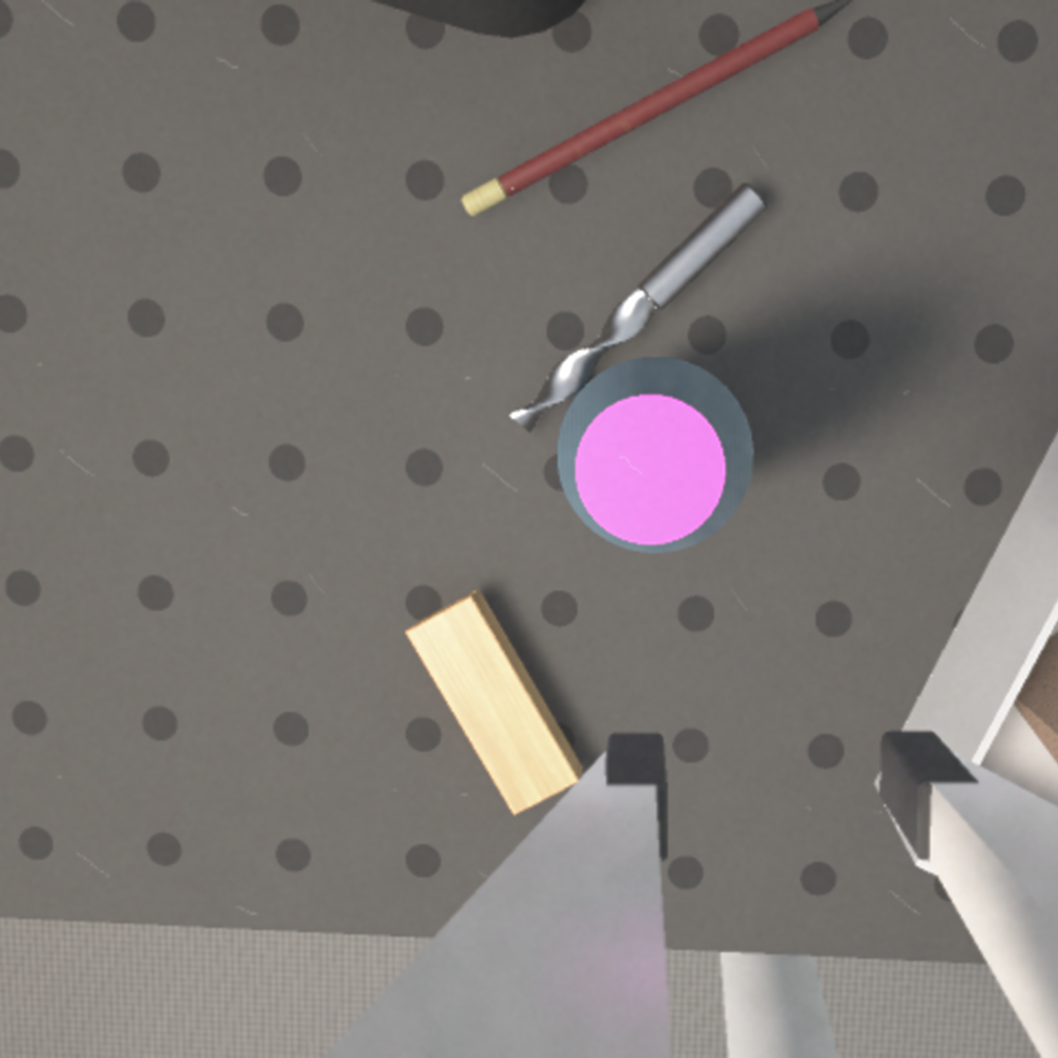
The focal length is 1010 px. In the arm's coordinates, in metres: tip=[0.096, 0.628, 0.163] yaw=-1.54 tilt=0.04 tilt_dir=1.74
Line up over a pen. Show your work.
Pen: at (651, 106)
Going straight down, the gripper lands at: (721, 568)
Error right in the image ≈ -0.024 m
Error up in the image ≈ 0.154 m
Image right, in the arm's axes = (cos(yaw), sin(yaw)) = (cos(-1.54), sin(-1.54)) = (0.031, -1.000)
Image up, in the arm's axes = (-sin(yaw), cos(yaw)) = (1.000, 0.031)
Move = error right * image right + error up * image up = -0.024 * (0.031, -1.000) + 0.154 * (1.000, 0.031) = (0.153, 0.029) m
Goal = tip + move = (0.096, 0.628) + (0.153, 0.029) = (0.249, 0.657) m
Length of the move = sqrt(0.153^2 + 0.029^2) = 0.156 m
Already lined up (within 0.02 m)? 0.156 >= 0.02, so no
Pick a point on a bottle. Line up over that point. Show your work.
Bottle: at (655, 455)
Going straight down, the gripper lands at: (721, 568)
Error right in the image ≈ -0.021 m
Error up in the image ≈ 0.049 m
Image right, in the arm's axes = (cos(yaw), sin(yaw)) = (cos(-1.54), sin(-1.54)) = (0.031, -1.000)
Image up, in the arm's axes = (-sin(yaw), cos(yaw)) = (1.000, 0.031)
Move = error right * image right + error up * image up = -0.021 * (0.031, -1.000) + 0.049 * (1.000, 0.031) = (0.048, 0.023) m
Goal = tip + move = (0.096, 0.628) + (0.048, 0.023) = (0.144, 0.651) m
Length of the move = sqrt(0.048^2 + 0.023^2) = 0.053 m
Already lined up (within 0.02 m)? 0.053 >= 0.02, so no
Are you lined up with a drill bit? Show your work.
Drill bit: at (649, 298)
Going straight down, the gripper lands at: (721, 568)
Error right in the image ≈ -0.025 m
Error up in the image ≈ 0.092 m
Image right, in the arm's axes = (cos(yaw), sin(yaw)) = (cos(-1.54), sin(-1.54)) = (0.031, -1.000)
Image up, in the arm's axes = (-sin(yaw), cos(yaw)) = (1.000, 0.031)
Move = error right * image right + error up * image up = -0.025 * (0.031, -1.000) + 0.092 * (1.000, 0.031) = (0.091, 0.028) m
Goal = tip + move = (0.096, 0.628) + (0.091, 0.028) = (0.187, 0.656) m
Length of the move = sqrt(0.091^2 + 0.028^2) = 0.095 m
Lined up (within 0.02 m)? 0.095 >= 0.02, so no
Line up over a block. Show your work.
Block: at (497, 702)
Going straight down, the gripper lands at: (721, 568)
Error right in the image ≈ -0.078 m
Error up in the image ≈ -0.046 m
Image right, in the arm's axes = (cos(yaw), sin(yaw)) = (cos(-1.54), sin(-1.54)) = (0.031, -1.000)
Image up, in the arm's axes = (-sin(yaw), cos(yaw)) = (1.000, 0.031)
Move = error right * image right + error up * image up = -0.078 * (0.031, -1.000) + (-0.046) * (1.000, 0.031) = (-0.048, 0.077) m
Goal = tip + move = (0.096, 0.628) + (-0.048, 0.077) = (0.048, 0.705) m
Length of the move = sqrt((-0.048)^2 + 0.077^2) = 0.091 m
Already lined up (within 0.02 m)? 0.091 >= 0.02, so no
